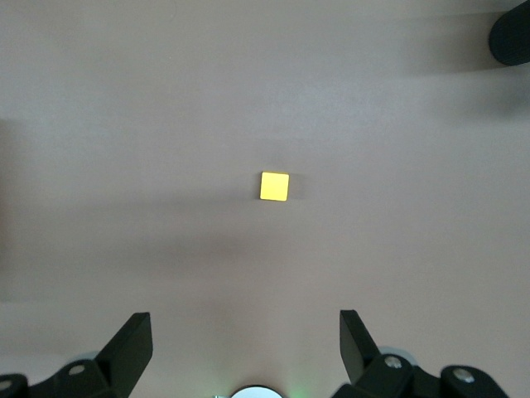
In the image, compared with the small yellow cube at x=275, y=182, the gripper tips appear lower.
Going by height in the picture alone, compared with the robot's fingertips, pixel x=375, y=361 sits lower.
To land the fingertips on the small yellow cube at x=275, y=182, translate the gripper 3.0 cm right, 4.2 cm up and 43.1 cm forward.
